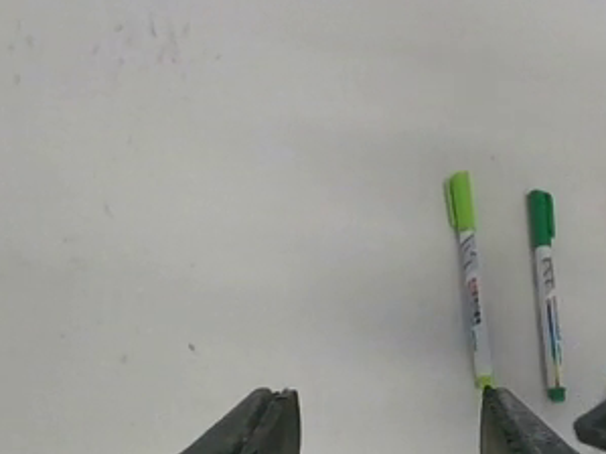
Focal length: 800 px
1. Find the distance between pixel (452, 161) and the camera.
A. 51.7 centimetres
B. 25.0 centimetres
A. 51.7 centimetres
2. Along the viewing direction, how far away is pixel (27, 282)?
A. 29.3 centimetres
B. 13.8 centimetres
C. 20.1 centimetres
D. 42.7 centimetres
D. 42.7 centimetres
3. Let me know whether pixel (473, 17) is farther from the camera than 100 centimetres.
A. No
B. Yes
A. No
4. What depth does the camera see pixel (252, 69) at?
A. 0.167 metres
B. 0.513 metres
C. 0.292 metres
B. 0.513 metres
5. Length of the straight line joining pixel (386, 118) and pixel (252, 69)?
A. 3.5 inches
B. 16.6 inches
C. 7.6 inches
A. 3.5 inches
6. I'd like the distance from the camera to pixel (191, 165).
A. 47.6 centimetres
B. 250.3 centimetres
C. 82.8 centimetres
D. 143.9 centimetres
A. 47.6 centimetres
